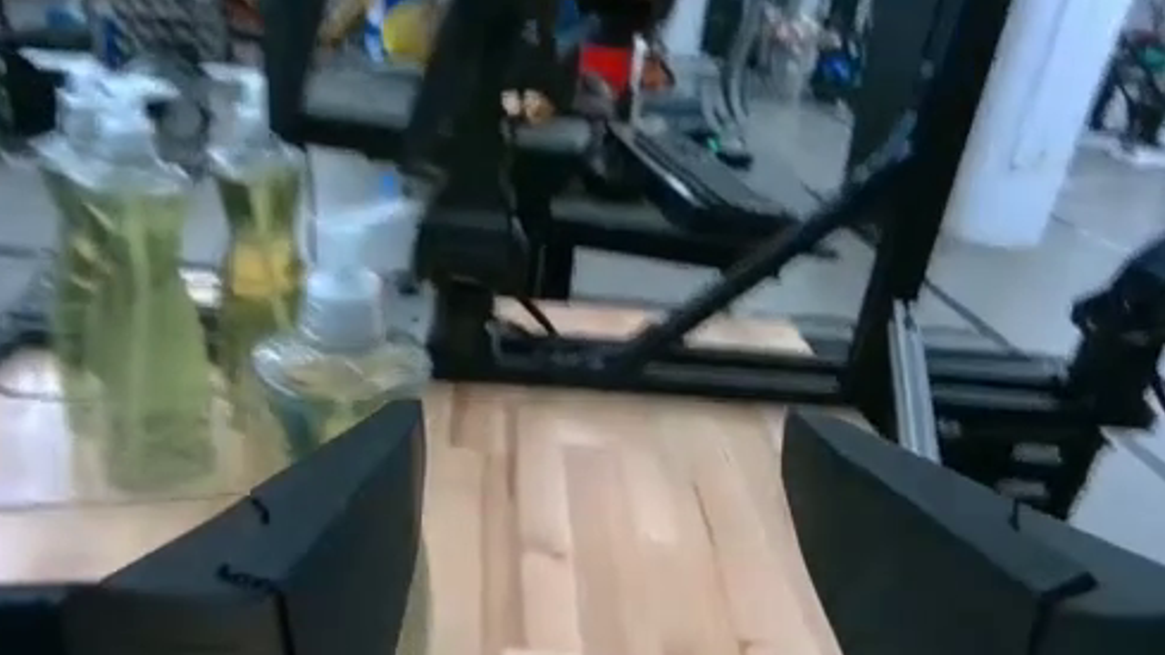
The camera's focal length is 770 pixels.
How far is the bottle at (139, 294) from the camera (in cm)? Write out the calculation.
Physical size ≈ 24.3 cm
Edge pixels: (122, 102), (158, 491)
Size in pixels = √((158 - 122)² + (491 - 102)²) = 391 px
Distance from the camera = focal length × physical size / size in pixels = 770 × 24.3 / 391 = 47.9 cm
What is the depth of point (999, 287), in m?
3.279
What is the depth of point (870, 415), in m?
0.680
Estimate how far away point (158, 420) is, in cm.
48.6
